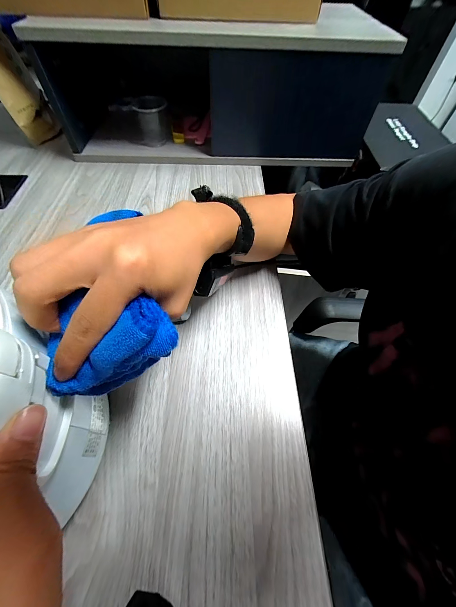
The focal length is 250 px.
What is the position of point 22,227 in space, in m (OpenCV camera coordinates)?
(-0.344, -0.129, 0.415)

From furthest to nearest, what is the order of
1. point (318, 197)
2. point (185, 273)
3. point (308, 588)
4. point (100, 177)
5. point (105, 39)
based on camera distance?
point (100, 177)
point (105, 39)
point (318, 197)
point (308, 588)
point (185, 273)

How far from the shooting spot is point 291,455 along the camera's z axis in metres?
0.254

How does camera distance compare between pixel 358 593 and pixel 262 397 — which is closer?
pixel 262 397

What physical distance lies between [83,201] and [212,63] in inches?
12.65

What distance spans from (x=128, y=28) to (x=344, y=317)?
583 mm

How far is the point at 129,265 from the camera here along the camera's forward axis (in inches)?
5.43

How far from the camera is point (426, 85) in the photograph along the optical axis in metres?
1.625

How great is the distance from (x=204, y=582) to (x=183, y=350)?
20.2 cm

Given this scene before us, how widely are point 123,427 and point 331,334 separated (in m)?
0.586

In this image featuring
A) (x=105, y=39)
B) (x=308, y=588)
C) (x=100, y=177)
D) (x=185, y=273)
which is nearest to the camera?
(x=185, y=273)

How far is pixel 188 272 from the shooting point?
176 millimetres

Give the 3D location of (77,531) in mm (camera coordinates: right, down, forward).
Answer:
(-130, 197, 220)

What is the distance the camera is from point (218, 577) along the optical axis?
20.7 cm

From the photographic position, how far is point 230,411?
0.899 feet

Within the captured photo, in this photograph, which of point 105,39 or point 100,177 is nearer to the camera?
point 105,39

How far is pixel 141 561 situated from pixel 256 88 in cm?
65.5

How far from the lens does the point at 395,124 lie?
0.535 meters

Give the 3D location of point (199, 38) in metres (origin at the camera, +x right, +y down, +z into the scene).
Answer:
(-0.043, -0.401, 0.367)

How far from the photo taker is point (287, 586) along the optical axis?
0.673 feet

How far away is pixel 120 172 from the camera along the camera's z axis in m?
0.500

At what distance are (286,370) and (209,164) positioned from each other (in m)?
0.458

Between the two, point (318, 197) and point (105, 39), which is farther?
point (105, 39)
